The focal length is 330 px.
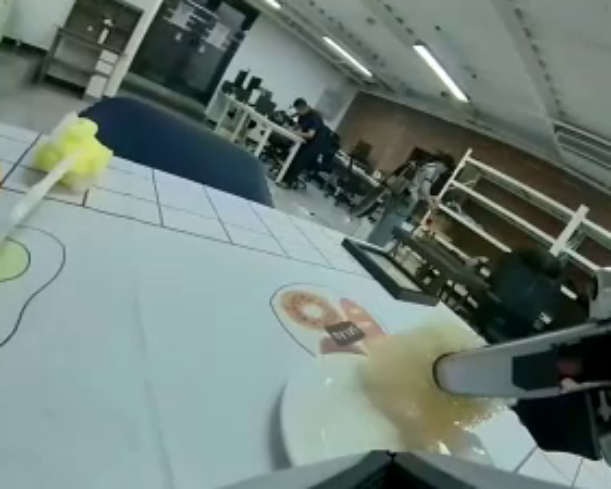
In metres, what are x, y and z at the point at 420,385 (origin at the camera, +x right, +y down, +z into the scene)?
(0.071, 0.091, 0.188)

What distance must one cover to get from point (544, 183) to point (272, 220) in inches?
175.13

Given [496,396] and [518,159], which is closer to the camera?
[496,396]

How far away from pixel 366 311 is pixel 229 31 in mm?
5674

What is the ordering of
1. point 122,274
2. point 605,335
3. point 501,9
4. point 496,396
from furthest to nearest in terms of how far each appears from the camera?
point 501,9 → point 122,274 → point 496,396 → point 605,335

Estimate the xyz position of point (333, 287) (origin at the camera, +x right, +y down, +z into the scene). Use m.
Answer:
(0.030, 0.048, 0.360)

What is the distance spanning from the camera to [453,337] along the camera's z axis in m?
0.197

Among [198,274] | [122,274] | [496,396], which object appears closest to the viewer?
[496,396]

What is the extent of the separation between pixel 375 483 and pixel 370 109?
18.177 ft

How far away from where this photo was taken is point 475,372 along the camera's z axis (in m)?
0.158

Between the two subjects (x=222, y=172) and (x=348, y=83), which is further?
(x=348, y=83)

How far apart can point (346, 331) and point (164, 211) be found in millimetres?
209

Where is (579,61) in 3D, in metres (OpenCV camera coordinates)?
(2.397, -1.837, 2.224)

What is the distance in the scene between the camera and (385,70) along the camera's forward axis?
4.837 m

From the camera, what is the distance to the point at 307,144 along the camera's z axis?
4.374 metres

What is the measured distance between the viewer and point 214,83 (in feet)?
16.561

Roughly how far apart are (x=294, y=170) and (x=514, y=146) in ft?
10.042

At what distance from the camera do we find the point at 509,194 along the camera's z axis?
3772 millimetres

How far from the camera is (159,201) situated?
34.2cm

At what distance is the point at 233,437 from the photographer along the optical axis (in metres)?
0.140

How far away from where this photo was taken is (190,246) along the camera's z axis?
289 millimetres

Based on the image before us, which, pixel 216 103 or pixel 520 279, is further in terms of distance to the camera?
pixel 216 103

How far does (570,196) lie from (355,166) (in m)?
2.965
